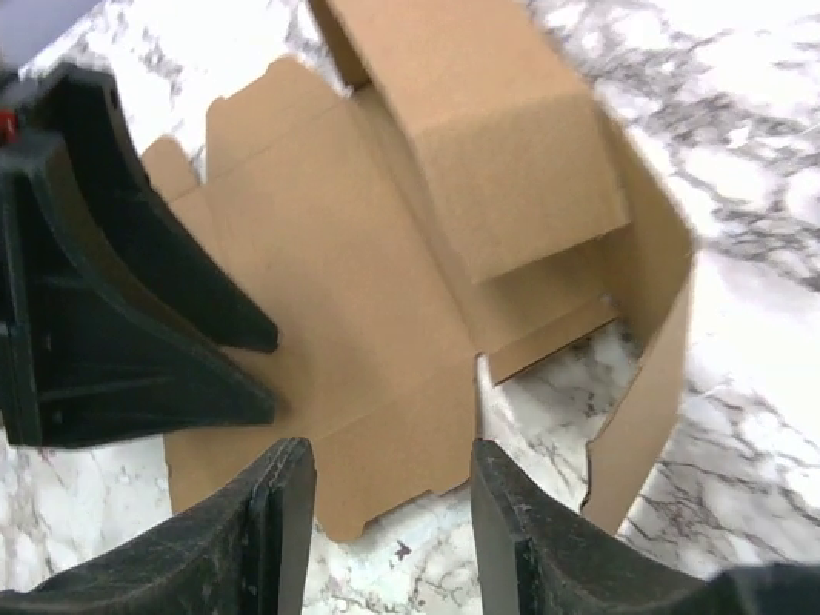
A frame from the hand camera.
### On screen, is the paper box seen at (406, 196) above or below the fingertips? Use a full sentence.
In the camera image, the paper box seen at (406, 196) is above the fingertips.

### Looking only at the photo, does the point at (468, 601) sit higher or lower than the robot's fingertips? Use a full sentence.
The point at (468, 601) is lower in the photo.

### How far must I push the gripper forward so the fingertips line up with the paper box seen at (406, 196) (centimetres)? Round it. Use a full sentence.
The forward distance from the fingertips along the tool axis to the paper box seen at (406, 196) is 17 centimetres.

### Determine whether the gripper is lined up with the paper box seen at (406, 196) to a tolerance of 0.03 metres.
No.

